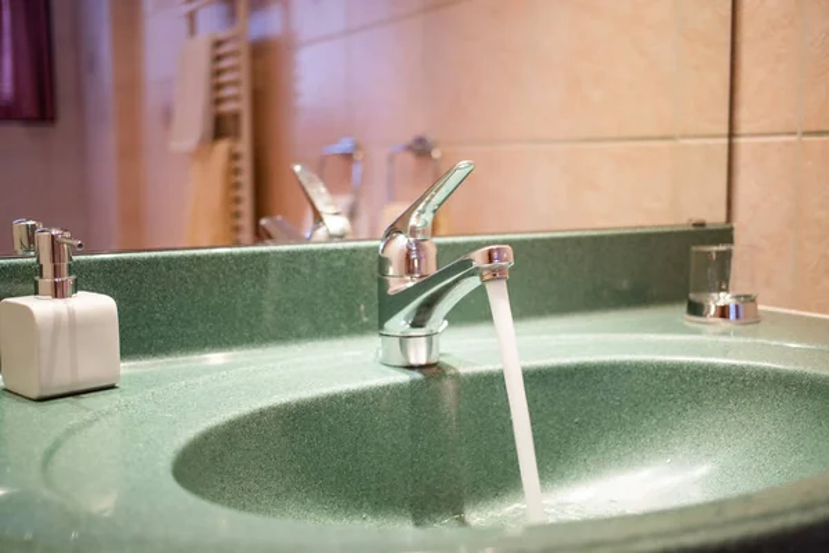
What distance separates the faucet lever handle @ (430,205) from the chrome faucet @ (423,278)? Measure in metres. about 0.056 m
What is the distance between the camera and the faucet lever handle @ (430,205)? Measure in metres. about 1.084 m
What is the depth value of the chrome faucet @ (423,278)? Measure in metres. about 1.087 m
